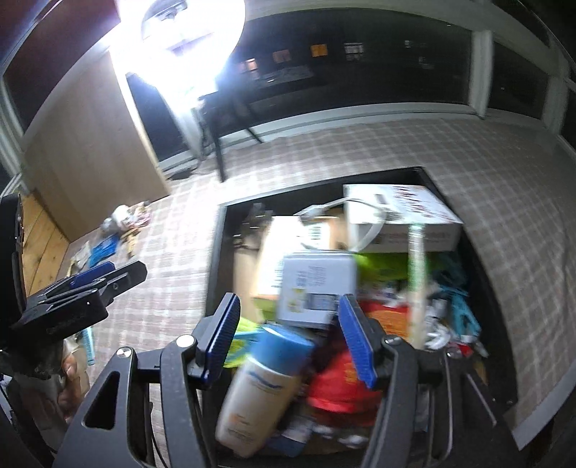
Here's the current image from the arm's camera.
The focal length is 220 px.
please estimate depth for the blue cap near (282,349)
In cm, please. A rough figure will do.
15 centimetres from the camera.

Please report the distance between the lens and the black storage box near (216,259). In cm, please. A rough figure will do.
Roughly 26 centimetres.

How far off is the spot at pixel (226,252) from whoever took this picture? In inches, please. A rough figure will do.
Depth: 11 inches.

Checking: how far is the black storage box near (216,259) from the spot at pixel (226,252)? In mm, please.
Approximately 29 millimetres.

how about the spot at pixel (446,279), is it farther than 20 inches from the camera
no

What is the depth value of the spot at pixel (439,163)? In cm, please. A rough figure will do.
Somewhere near 34 centimetres.

